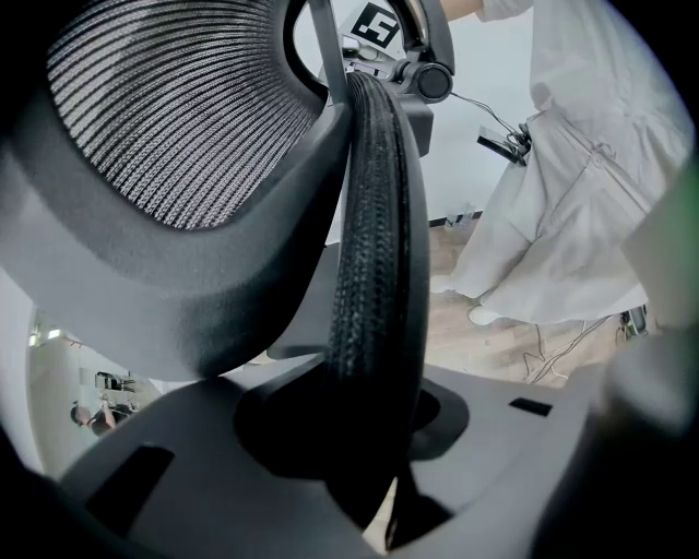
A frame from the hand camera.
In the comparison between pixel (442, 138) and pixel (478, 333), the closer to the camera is pixel (442, 138).
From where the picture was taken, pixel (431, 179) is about 70.2 centimetres away.
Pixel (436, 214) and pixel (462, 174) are 29.2 centimetres apart.
